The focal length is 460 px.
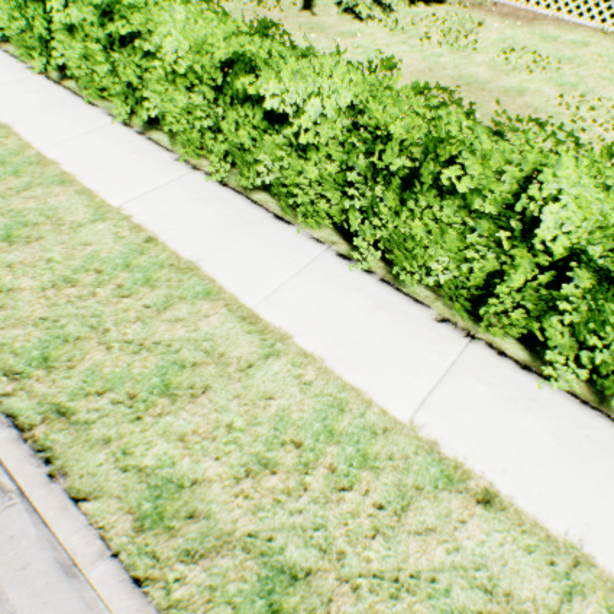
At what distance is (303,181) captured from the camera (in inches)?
184

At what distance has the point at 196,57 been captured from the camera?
489 centimetres

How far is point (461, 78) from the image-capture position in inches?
331

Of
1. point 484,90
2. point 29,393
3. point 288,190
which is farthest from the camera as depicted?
point 484,90

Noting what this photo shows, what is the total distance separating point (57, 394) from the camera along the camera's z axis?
392 cm

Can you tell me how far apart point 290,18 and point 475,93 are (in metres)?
5.14

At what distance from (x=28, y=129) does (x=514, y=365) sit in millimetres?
6883

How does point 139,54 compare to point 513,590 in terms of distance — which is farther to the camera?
point 139,54

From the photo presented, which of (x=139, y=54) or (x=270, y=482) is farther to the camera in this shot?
(x=139, y=54)

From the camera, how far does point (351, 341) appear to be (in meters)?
4.28

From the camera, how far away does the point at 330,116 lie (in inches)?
158

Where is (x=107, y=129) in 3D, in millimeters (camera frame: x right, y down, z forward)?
(-2812, -2551, 6554)

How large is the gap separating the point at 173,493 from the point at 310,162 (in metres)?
3.06

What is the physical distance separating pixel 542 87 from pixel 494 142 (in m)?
6.14

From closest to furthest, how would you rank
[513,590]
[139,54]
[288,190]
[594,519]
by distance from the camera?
[513,590]
[594,519]
[288,190]
[139,54]

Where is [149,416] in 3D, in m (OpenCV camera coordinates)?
(-1.19, 0.81, 3.81)

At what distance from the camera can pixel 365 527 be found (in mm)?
3309

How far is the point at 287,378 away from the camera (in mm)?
4024

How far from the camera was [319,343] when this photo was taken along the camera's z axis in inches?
168

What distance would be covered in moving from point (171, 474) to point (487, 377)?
2.64 meters

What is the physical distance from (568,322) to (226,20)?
4968mm

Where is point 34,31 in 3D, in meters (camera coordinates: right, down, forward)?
(-4.50, -4.59, 7.51)

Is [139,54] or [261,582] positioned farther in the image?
[139,54]
